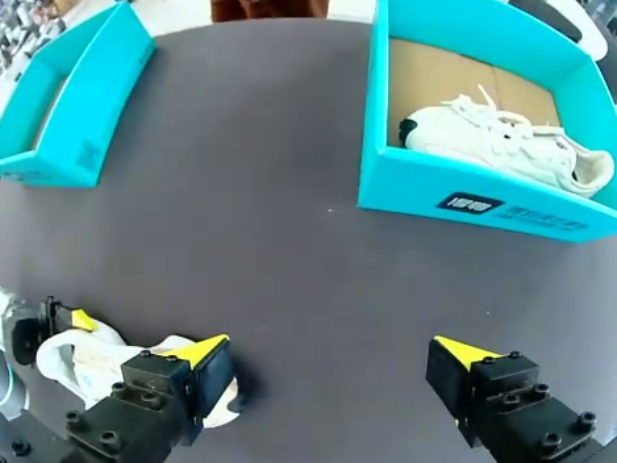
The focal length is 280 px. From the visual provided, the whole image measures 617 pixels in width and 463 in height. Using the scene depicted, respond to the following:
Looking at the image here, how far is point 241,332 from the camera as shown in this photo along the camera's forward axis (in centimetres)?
29.8

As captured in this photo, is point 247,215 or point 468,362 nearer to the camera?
point 468,362

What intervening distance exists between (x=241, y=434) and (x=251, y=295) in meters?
0.187

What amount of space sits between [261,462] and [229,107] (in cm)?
48.3

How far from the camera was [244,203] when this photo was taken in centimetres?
32.4

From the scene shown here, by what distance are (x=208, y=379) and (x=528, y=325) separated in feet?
1.263

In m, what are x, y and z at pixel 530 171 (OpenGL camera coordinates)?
(0.230, 0.066, -0.216)

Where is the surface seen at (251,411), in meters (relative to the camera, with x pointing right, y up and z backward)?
(-0.073, -0.216, -0.280)

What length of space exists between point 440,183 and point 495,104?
26.3 centimetres

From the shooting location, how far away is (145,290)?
315 mm

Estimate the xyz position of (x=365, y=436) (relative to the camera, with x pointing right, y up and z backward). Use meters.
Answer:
(0.064, -0.248, -0.264)

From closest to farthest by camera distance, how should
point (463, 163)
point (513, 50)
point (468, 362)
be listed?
1. point (468, 362)
2. point (463, 163)
3. point (513, 50)

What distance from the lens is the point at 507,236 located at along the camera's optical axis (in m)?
0.292

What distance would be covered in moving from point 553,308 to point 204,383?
1.412 feet

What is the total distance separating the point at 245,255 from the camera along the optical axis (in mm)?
313

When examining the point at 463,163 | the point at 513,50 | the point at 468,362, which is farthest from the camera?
the point at 513,50

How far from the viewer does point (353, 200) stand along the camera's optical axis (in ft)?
1.034

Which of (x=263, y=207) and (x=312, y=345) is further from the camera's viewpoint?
(x=263, y=207)

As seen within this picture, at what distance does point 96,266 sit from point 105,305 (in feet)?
0.200

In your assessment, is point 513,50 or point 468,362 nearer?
point 468,362

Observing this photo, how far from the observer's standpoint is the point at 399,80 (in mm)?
334

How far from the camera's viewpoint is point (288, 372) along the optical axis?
0.286 metres

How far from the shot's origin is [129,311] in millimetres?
312
